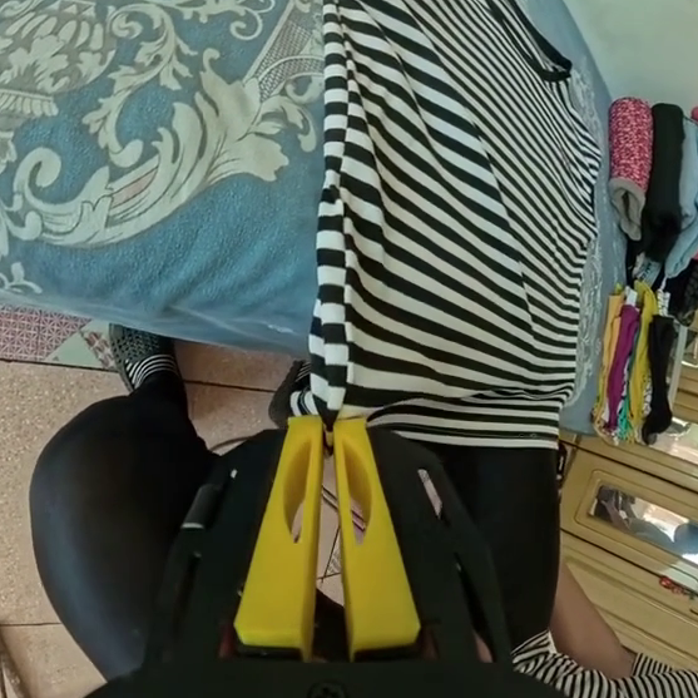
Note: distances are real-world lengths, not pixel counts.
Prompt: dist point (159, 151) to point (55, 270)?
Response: 69 millimeters

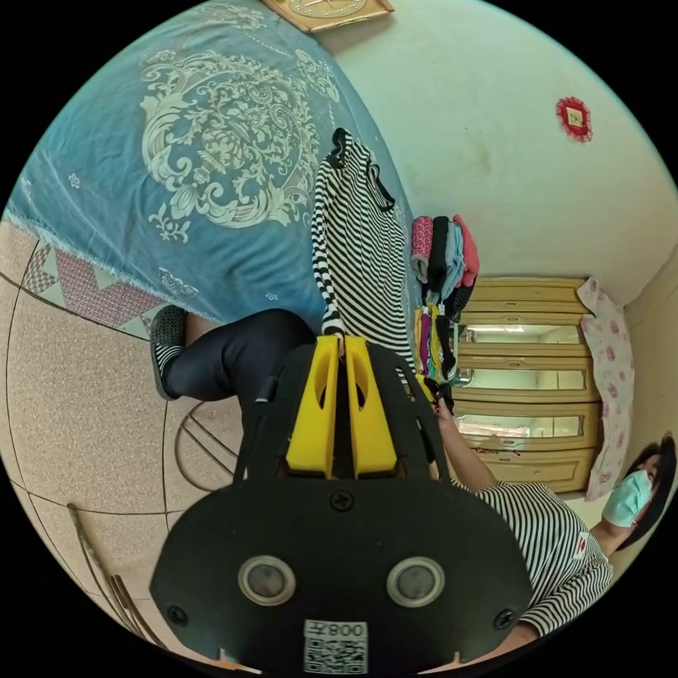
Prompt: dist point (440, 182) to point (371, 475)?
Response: 1313 millimeters

